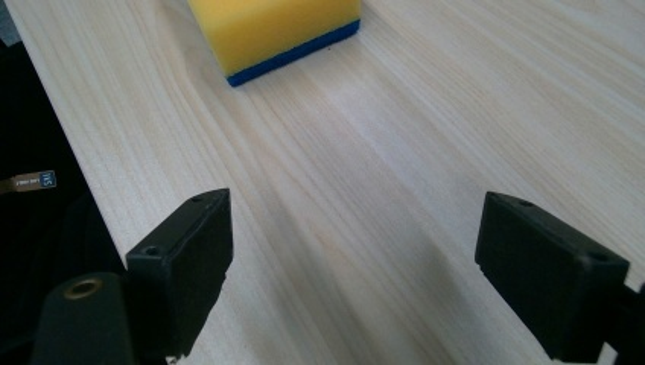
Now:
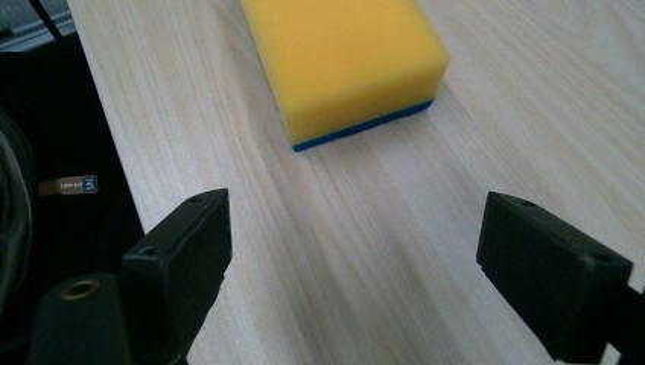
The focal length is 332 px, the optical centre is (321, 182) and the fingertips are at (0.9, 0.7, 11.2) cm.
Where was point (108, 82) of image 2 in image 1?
[43, 53]
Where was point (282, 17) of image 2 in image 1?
out of view
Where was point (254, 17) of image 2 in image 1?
out of view
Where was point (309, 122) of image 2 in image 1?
[235, 44]
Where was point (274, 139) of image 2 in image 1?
[212, 80]
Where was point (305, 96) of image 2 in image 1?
[223, 13]
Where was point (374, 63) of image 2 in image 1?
out of view
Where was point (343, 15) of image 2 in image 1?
out of view
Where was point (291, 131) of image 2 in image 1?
[220, 58]
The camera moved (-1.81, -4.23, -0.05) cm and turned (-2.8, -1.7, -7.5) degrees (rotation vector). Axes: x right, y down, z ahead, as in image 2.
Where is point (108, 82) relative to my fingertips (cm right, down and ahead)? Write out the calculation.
In image 1: (43, 53)
Lens distortion: small
Without the rotation = (43, 53) rotated by (2.8, 1.7, 7.5) degrees = (73, 2)
Disparity in y = 2 − 82 = -80 px
Pixels from centre = 2 − 182 = -180 px
Depth = (focal length × move down − pixels from centre × move ahead) ÷ disparity = (332 × (-4.23) − (-180) × (-0.05)) ÷ (-80) = (-1404.36 − 9) ÷ (-80) = -1413.36 ÷ (-80) = 17.7 cm
Right of the camera = (x − centre x) × depth ÷ focal length = (108 − 321) × 17.7 ÷ 332 = -11.4 cm
Down from the camera = (y − centre y) × depth ÷ focal length = (82 − 182) × 17.7 ÷ 332 = -5.3 cm
Offset = (right, down, depth) − fingertips = (-11.4, -5.3, 17.7) − (0.9, 0.7, 11.2) = (-12.3, -6.0, 6.5) cm
If I closed now, would that point be between the fingertips? no
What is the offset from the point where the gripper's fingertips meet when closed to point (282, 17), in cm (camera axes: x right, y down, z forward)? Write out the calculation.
In image 1: out of view, so can't triangulate
Depth ≈ 13.5 cm
Right of the camera = (x − centre x) × depth ÷ focal length = (282 − 321) × 13.5 ÷ 332 = -1.6 cm
Down from the camera = (y − centre y) × depth ÷ focal length = (17 − 182) × 13.5 ÷ 332 = -6.7 cm
Offset = (right, down, depth) − fingertips = (-1.6, -6.7, 13.5) − (0.9, 0.7, 11.2) = (-2.5, -7.4, 2.3) cm
If I closed now, would that point be between the fingertips? no
